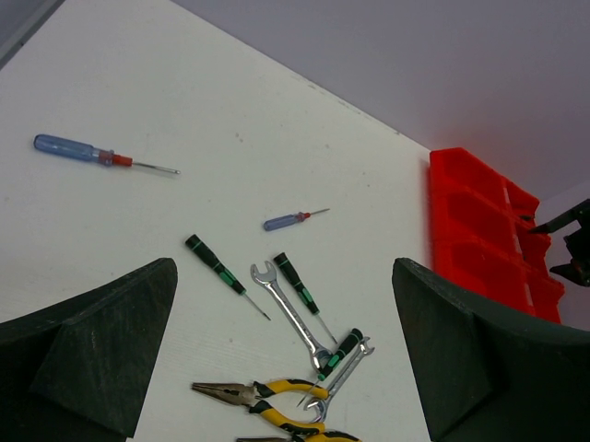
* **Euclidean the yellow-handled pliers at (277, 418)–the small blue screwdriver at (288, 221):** 26 centimeters
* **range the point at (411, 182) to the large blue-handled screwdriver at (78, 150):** 61 centimeters
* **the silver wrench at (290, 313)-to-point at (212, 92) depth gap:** 11 centimeters
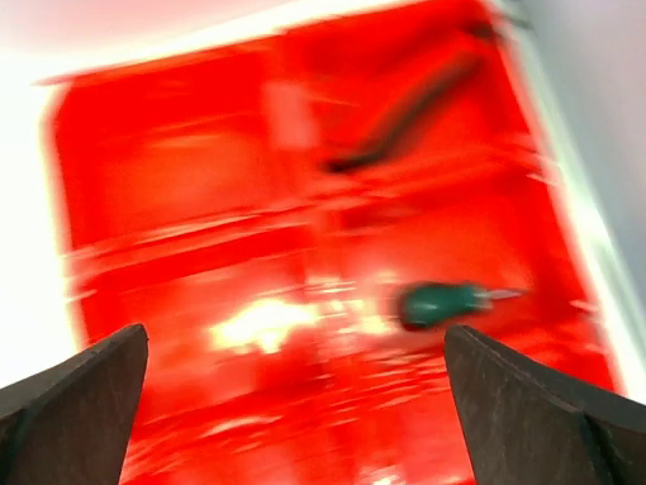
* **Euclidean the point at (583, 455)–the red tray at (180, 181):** 34 centimeters
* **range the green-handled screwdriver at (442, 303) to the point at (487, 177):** 9 centimeters
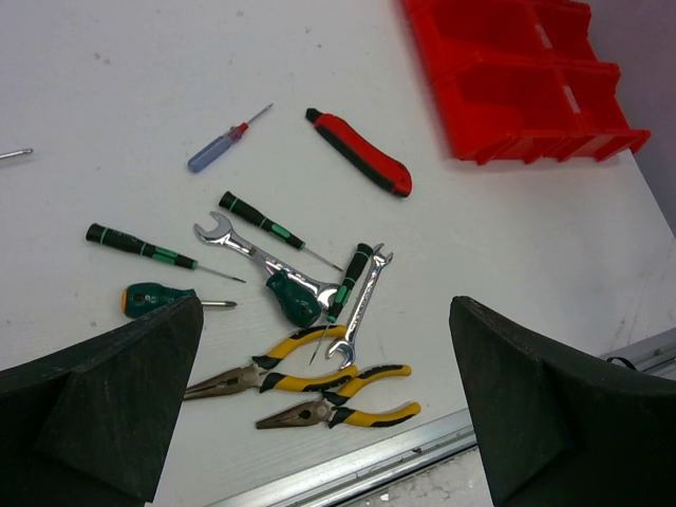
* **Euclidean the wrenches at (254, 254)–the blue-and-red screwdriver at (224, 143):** 13 centimeters
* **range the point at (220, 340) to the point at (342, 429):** 15 centimeters
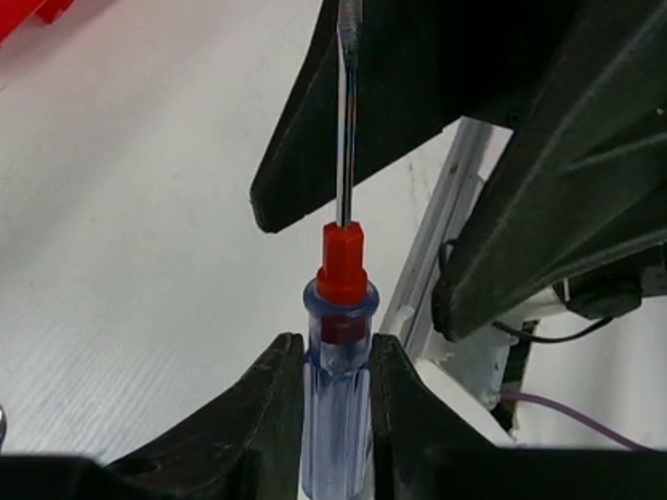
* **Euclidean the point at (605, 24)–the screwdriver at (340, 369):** 9 centimeters
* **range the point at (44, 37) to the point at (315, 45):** 25 centimeters
